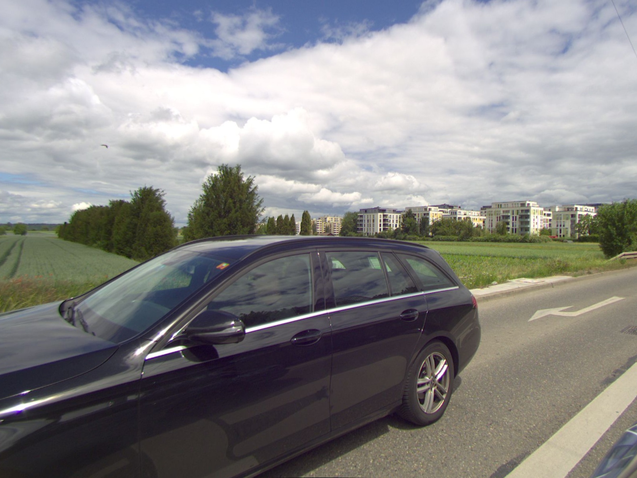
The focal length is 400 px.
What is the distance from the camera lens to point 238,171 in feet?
56.9

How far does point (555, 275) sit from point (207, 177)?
1376 cm

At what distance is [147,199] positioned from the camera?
1199 inches

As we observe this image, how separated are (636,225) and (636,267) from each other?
21.1 ft

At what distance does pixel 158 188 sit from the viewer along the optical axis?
103ft

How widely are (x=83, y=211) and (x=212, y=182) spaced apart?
54.6m

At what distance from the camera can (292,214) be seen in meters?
30.1

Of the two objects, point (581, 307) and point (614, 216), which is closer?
point (581, 307)

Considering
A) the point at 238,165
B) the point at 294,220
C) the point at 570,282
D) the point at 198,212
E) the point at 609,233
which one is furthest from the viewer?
the point at 294,220

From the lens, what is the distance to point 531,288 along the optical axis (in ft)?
33.8

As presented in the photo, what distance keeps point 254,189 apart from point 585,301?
13188 mm

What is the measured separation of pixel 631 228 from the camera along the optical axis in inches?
864

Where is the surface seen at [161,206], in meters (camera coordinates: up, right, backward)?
(2.38, -12.15, -30.37)

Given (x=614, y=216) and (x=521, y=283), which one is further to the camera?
(x=614, y=216)

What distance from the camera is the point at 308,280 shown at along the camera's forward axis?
423 cm

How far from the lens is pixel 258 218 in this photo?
18.6m

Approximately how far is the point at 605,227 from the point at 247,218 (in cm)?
2064

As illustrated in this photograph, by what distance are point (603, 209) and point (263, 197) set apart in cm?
2014

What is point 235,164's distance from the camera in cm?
1726

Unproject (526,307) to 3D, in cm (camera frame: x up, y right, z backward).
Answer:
(-134, 421, -805)

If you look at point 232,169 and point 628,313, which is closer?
point 628,313

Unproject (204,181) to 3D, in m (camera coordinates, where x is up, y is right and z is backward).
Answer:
(2.44, -5.02, -17.28)

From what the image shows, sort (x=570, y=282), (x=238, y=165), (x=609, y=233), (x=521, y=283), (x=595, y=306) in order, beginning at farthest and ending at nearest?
(x=609, y=233)
(x=238, y=165)
(x=570, y=282)
(x=521, y=283)
(x=595, y=306)
